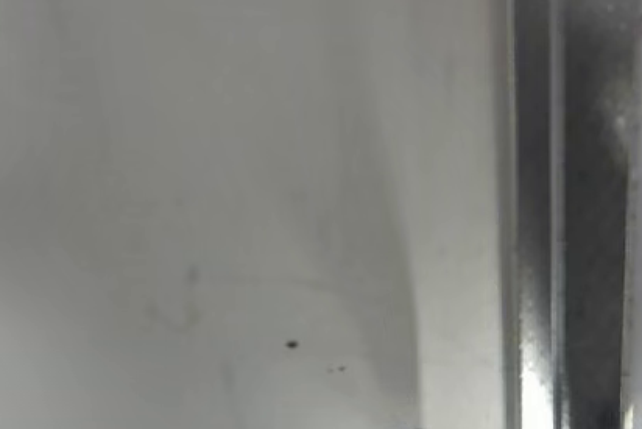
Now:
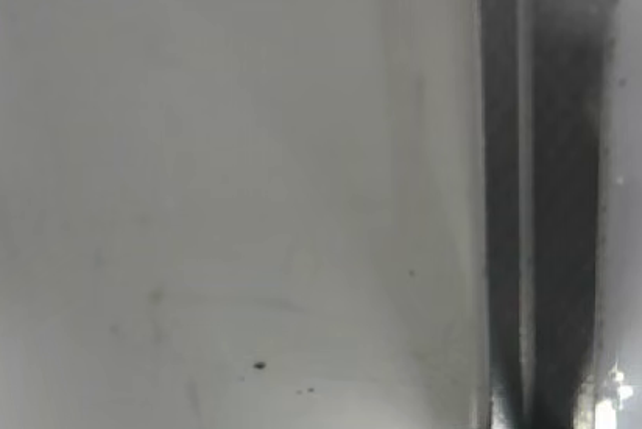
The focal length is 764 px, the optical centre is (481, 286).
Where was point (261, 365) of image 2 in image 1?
[292, 344]
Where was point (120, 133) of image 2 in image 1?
[157, 116]
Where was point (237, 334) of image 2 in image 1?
[270, 314]
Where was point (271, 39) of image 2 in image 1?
[305, 22]
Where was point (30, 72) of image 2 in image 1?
[70, 56]
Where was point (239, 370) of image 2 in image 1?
[270, 351]
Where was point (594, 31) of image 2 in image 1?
[623, 10]
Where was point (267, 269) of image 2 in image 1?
[299, 249]
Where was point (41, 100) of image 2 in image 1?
[80, 84]
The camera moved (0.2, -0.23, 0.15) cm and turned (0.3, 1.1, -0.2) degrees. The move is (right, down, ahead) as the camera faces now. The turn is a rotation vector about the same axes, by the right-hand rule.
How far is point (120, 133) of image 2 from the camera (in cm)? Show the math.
Same point in image 1: (157, 116)
Lens distortion: small
With the camera's turn undone = (157, 116) rotated by (-0.3, -1.1, 0.2) degrees = (141, 118)
Parallax in x = 141 - 120 = 21 px
Pixels from centre = 141 - 481 = -340 px
Depth = (focal length * move right - pixels from centre * move ahead) / parallax = (764 * 0.2 - (-340) * 0.15) / 21 = (152.8 - (-51)) / 21 = 203.8 / 21 = 9.7 cm
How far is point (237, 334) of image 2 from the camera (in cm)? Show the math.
Same point in image 1: (270, 314)
Lens distortion: small
With the camera's turn undone = (270, 314) rotated by (-0.3, -1.1, 0.2) degrees = (254, 317)
Parallax in x = 254 - 237 = 17 px
Pixels from centre = 254 - 481 = -227 px
Depth = (focal length * move right - pixels from centre * move ahead) / parallax = (764 * 0.2 - (-227) * 0.15) / 17 = (152.8 - (-34.05)) / 17 = 186.85 / 17 = 11.0 cm
